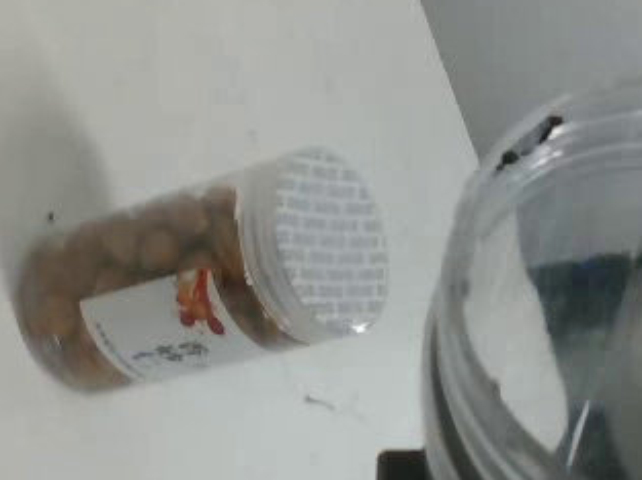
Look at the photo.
width of the jar seen at 259,259 ... 6 cm.
the jar seen at 259,259 span ... 13 cm.
